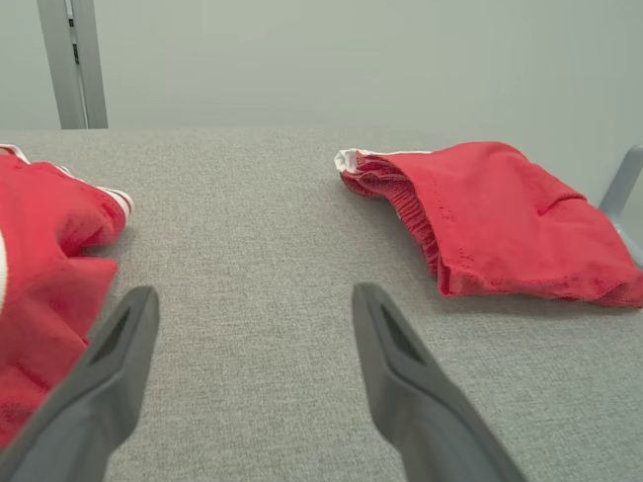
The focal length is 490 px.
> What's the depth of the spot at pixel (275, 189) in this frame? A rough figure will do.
0.36 metres
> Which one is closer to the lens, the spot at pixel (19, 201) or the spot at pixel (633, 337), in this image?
The spot at pixel (19, 201)
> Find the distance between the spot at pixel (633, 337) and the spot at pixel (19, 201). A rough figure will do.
0.33 metres
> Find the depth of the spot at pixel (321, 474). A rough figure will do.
0.19 metres
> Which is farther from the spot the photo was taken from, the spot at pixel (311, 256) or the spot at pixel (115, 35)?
The spot at pixel (115, 35)
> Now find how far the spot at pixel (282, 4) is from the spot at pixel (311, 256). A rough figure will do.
0.51 metres
